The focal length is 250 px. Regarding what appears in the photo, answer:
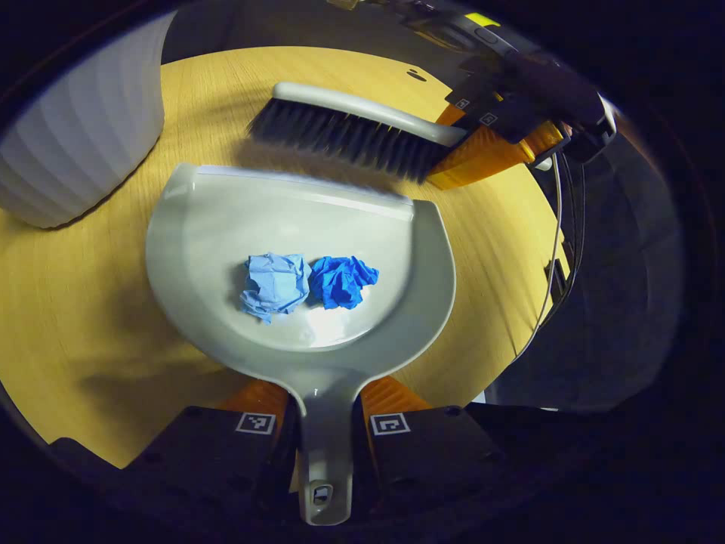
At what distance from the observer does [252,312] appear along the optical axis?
12.8 cm

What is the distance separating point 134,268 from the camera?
0.373 feet

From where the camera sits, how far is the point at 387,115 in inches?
4.50

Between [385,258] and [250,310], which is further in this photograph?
[385,258]

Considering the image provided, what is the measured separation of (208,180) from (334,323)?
0.139 meters

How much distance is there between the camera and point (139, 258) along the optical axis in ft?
0.382

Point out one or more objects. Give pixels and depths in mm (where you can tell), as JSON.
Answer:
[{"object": "dark blue paper ball", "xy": [340, 281], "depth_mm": 141}, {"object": "yellow wooden desktop", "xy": [59, 317]}, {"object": "grey dustpan", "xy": [217, 249], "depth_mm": 130}, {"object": "light blue paper ball", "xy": [272, 282]}, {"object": "white ribbed garbage bin", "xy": [74, 136]}, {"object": "small broom", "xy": [353, 125], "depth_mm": 130}]

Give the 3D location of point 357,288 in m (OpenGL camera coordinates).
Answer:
(-0.003, -0.011, -0.148)

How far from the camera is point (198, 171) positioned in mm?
124

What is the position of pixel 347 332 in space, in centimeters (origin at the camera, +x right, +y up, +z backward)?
(-0.9, -4.5, -15.3)

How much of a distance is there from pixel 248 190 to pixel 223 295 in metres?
0.081

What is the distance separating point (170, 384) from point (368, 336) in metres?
0.149

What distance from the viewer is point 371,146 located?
14.4cm

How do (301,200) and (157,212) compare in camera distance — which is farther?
(301,200)

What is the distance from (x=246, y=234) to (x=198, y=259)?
0.119 ft

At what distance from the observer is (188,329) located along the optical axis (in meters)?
0.096

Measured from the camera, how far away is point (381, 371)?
11.6 cm
